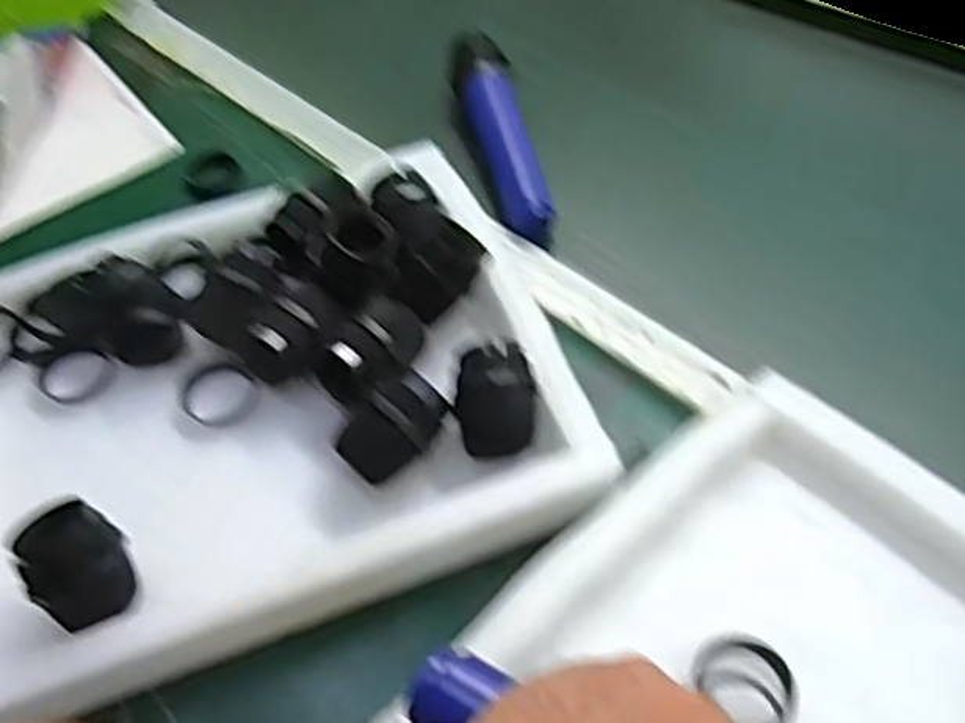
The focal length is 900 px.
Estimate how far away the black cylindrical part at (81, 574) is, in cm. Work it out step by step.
Endpoints: (52, 507), (101, 622)
True size ≈ 6.0 cm
Size in pixels = √((101 - 52)² + (622 - 507)²) = 125 px
Depth = focal length × true size / size in pixels = 900 × 6.0 / 125 = 43.2 cm
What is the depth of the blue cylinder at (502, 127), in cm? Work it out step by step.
Endpoints: (466, 32), (532, 243)
True size ≈ 16.6 cm
Size in pixels = √((532 - 466)² + (243 - 32)²) = 221 px
Depth = focal length × true size / size in pixels = 900 × 16.6 / 221 = 67.6 cm
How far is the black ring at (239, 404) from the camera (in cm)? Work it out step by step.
Endpoints: (180, 394), (260, 394)
True size ≈ 4.7 cm
Size in pixels = 260 - 180 = 80 px
Depth = focal length × true size / size in pixels = 900 × 4.7 / 80 = 52.9 cm
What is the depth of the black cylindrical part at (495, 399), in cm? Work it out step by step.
Endpoints: (493, 342), (493, 459)
True size ≈ 6.3 cm
Size in pixels = 459 - 342 = 117 px
Depth = focal length × true size / size in pixels = 900 × 6.3 / 117 = 48.5 cm
